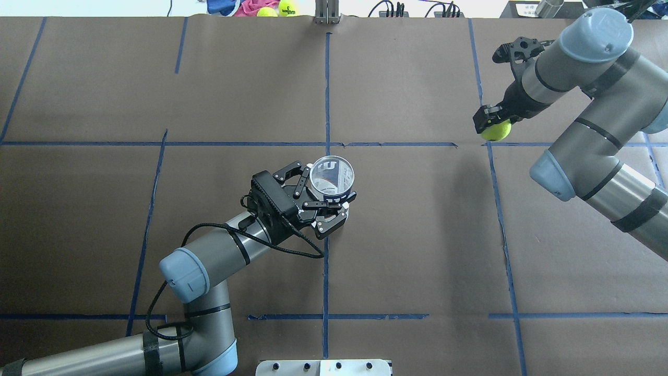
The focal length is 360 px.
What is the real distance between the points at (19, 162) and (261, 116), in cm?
57.6
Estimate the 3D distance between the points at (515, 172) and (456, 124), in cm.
18.1
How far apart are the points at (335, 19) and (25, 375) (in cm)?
98.2
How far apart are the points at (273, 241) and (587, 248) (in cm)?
70.3
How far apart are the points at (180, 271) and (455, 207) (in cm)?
60.2
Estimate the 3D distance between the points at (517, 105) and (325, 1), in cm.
58.1
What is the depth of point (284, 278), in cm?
78.6
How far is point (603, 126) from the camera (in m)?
0.52
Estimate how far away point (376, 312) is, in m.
0.76
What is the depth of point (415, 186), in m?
0.86
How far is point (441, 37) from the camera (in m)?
1.02
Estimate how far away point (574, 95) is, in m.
0.95
